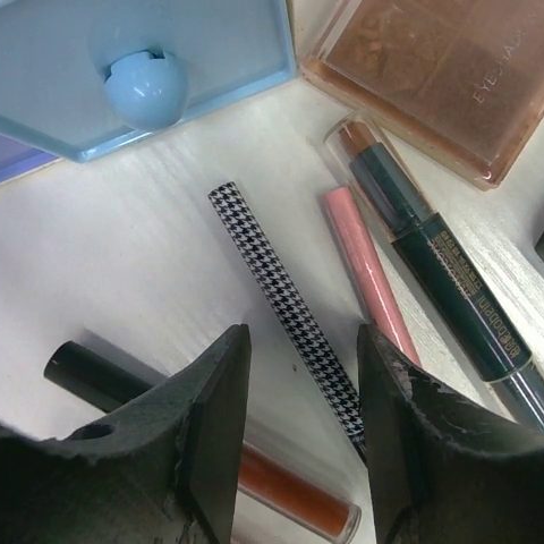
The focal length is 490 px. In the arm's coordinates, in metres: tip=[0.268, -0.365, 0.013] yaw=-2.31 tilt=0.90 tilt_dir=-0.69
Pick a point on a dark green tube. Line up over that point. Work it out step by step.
Dark green tube: pixel (439, 272)
Where the gripper would land: (302, 334)
Gap right in the picture ~ 0.040 m
Gap up in the picture ~ 0.019 m
Picture right, in the arm's axes = (cos(yaw), sin(yaw)) = (cos(-2.31), sin(-2.31)) = (-0.674, -0.739)
Picture up, in the arm's axes = (-sin(yaw), cos(yaw)) = (0.739, -0.674)
Move = gap right * picture right + gap up * picture up = 0.040 * (-0.674, -0.739) + 0.019 * (0.739, -0.674) = (-0.013, -0.042) m
Goal = tip + move = (0.268, -0.365) + (-0.013, -0.042) = (0.255, -0.407) m
Length of the move = sqrt((-0.013)**2 + (-0.042)**2) = 0.044 m
Already lined up (within 0.02 m)? 0.044 >= 0.02, so no
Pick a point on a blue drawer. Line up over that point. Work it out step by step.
Blue drawer: pixel (47, 68)
Where the gripper would land: (302, 334)
Gap right in the picture ~ -0.049 m
Gap up in the picture ~ 0.061 m
Picture right, in the arm's axes = (cos(yaw), sin(yaw)) = (cos(-2.31), sin(-2.31)) = (-0.674, -0.739)
Picture up, in the arm's axes = (-sin(yaw), cos(yaw)) = (0.739, -0.674)
Move = gap right * picture right + gap up * picture up = -0.049 * (-0.674, -0.739) + 0.061 * (0.739, -0.674) = (0.078, -0.005) m
Goal = tip + move = (0.268, -0.365) + (0.078, -0.005) = (0.346, -0.370) m
Length of the move = sqrt(0.078**2 + (-0.005)**2) = 0.078 m
Already lined up (within 0.02 m)? 0.078 >= 0.02, so no
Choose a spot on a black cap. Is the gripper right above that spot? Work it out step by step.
Black cap: pixel (93, 376)
Where the gripper would land: (302, 334)
Gap right in the picture ~ -0.064 m
Gap up in the picture ~ -0.012 m
Picture right, in the arm's axes = (cos(yaw), sin(yaw)) = (cos(-2.31), sin(-2.31)) = (-0.674, -0.739)
Picture up, in the arm's axes = (-sin(yaw), cos(yaw)) = (0.739, -0.674)
Move = gap right * picture right + gap up * picture up = -0.064 * (-0.674, -0.739) + (-0.012) * (0.739, -0.674) = (0.034, 0.055) m
Goal = tip + move = (0.268, -0.365) + (0.034, 0.055) = (0.302, -0.310) m
Length of the move = sqrt(0.034**2 + 0.055**2) = 0.065 m
Lined up (within 0.02 m)? 0.065 >= 0.02, so no
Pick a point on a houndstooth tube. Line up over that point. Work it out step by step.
Houndstooth tube: pixel (280, 289)
Where the gripper would land: (302, 334)
Gap right in the picture ~ -0.006 m
Gap up in the picture ~ 0.014 m
Picture right, in the arm's axes = (cos(yaw), sin(yaw)) = (cos(-2.31), sin(-2.31)) = (-0.674, -0.739)
Picture up, in the arm's axes = (-sin(yaw), cos(yaw)) = (0.739, -0.674)
Move = gap right * picture right + gap up * picture up = -0.006 * (-0.674, -0.739) + 0.014 * (0.739, -0.674) = (0.014, -0.005) m
Goal = tip + move = (0.268, -0.365) + (0.014, -0.005) = (0.282, -0.370) m
Length of the move = sqrt(0.014**2 + (-0.005)**2) = 0.015 m
Already lined up (within 0.02 m)? 0.015 < 0.02, so yes
